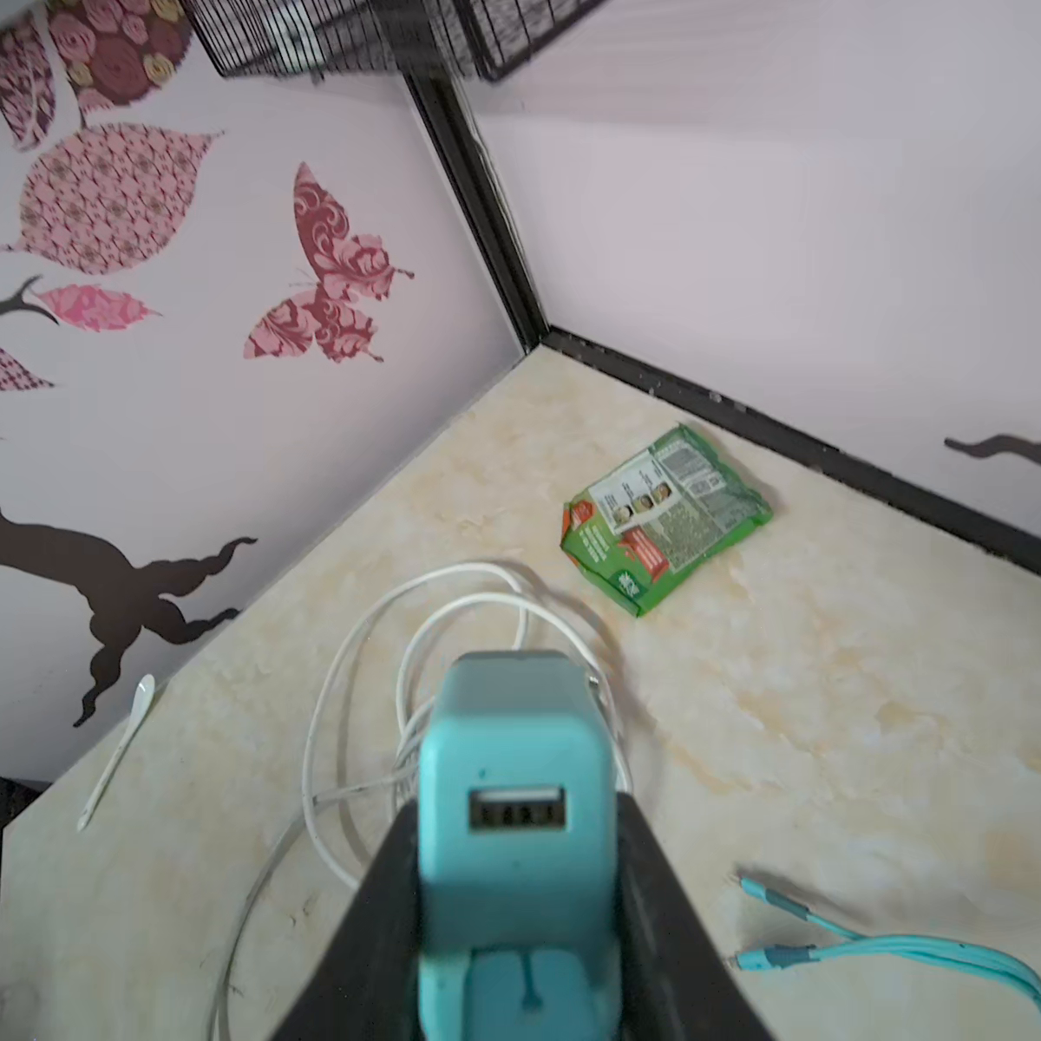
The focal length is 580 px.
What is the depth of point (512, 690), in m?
0.09
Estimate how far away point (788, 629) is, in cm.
37.9
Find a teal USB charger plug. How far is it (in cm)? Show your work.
Pixel: (520, 959)
Edge pixels: (419, 846), (616, 846)
Size in the image = 616 - 419 = 197 px
Physical size ≈ 2.5 cm
Depth = focal length * physical size / size in the image = 580 * 2.5 / 197 = 7.4 cm
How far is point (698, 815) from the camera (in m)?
0.34
